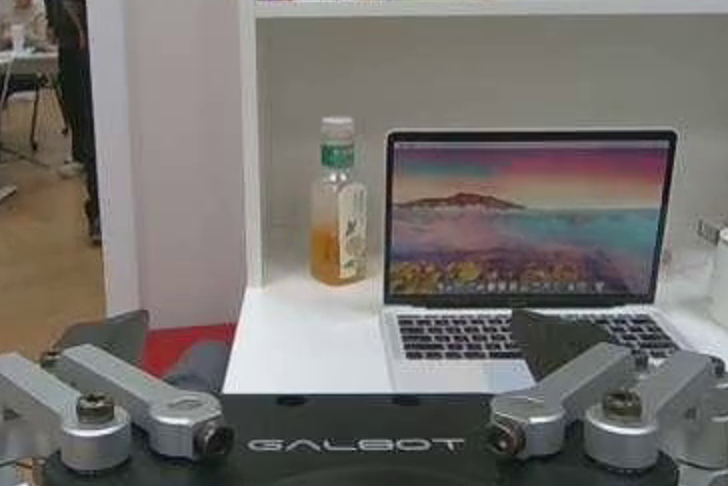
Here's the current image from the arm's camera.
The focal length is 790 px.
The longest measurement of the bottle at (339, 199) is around 20 cm.
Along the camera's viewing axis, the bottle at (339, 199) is 94 cm out.
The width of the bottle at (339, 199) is 7 cm.
